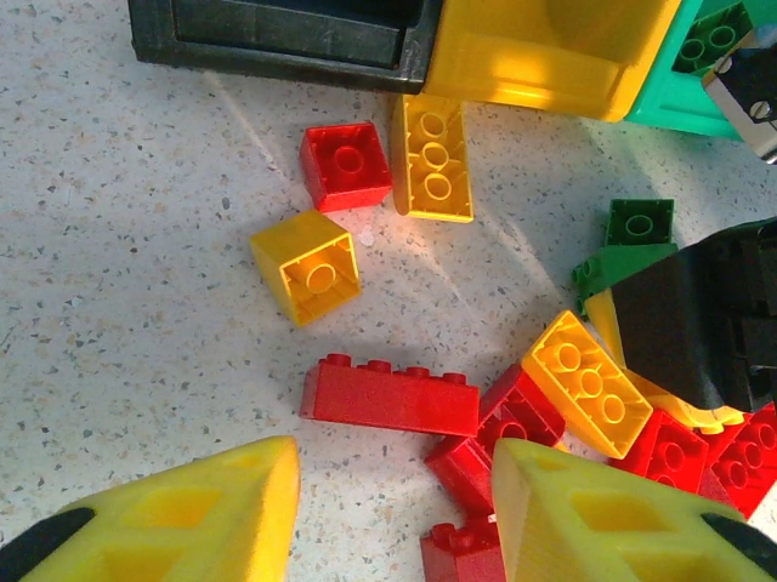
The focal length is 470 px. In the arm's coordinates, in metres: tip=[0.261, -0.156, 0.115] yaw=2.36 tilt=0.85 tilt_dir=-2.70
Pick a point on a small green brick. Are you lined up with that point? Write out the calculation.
Small green brick: at (637, 221)
Where the gripper would land if lowered vertically: (300, 451)
Gap right in the picture ≈ 0.173 m
Gap up in the picture ≈ 0.120 m
Picture right, in the arm's axes = (cos(yaw), sin(yaw)) = (cos(2.36), sin(2.36)) = (-0.710, 0.704)
Picture up, in the arm's axes = (-sin(yaw), cos(yaw)) = (-0.704, -0.710)
Move = gap right × picture right + gap up × picture up = 0.173 × (-0.710, 0.704) + 0.120 × (-0.704, -0.710) = (-0.207, 0.037) m
New position = tip + move = (0.261, -0.156) + (-0.207, 0.037) = (0.054, -0.119) m
Length of the move = √((-0.207)² + 0.037²) = 0.210 m
Lined up (within 0.02 m)? 0.210 ≥ 0.02, so no
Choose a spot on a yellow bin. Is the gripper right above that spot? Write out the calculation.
Yellow bin: at (576, 57)
Where the gripper would land if lowered vertically: (300, 451)
Gap right in the picture ≈ 0.116 m
Gap up in the picture ≈ 0.187 m
Picture right, in the arm's axes = (cos(yaw), sin(yaw)) = (cos(2.36), sin(2.36)) = (-0.710, 0.704)
Picture up, in the arm's axes = (-sin(yaw), cos(yaw)) = (-0.704, -0.710)
Move = gap right × picture right + gap up × picture up = 0.116 × (-0.710, 0.704) + 0.187 × (-0.704, -0.710) = (-0.214, -0.051) m
New position = tip + move = (0.261, -0.156) + (-0.214, -0.051) = (0.047, -0.207) m
Length of the move = √((-0.214)² + (-0.051)²) = 0.220 m
Lined up (within 0.02 m)? 0.220 ≥ 0.02, so no
